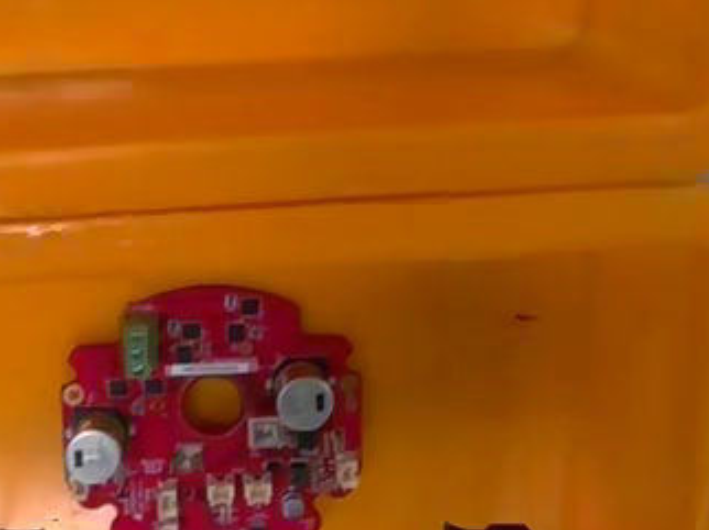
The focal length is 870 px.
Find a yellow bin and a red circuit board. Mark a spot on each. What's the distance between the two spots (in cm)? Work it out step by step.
Yellow bin: at (624, 385), depth ≈ 25.3 cm
Red circuit board: at (175, 489), depth ≈ 26.0 cm
Offset across the image ≈ 13.7 cm
Depth offset = 26.0 - 25.3 = 0.7 cm
Total distance = √(offset across the image² + depth offset²) = √(13.7² + 0.7²) = 13.7 cm
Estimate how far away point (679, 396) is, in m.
0.223
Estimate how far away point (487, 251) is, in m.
0.195
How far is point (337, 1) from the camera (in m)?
0.244
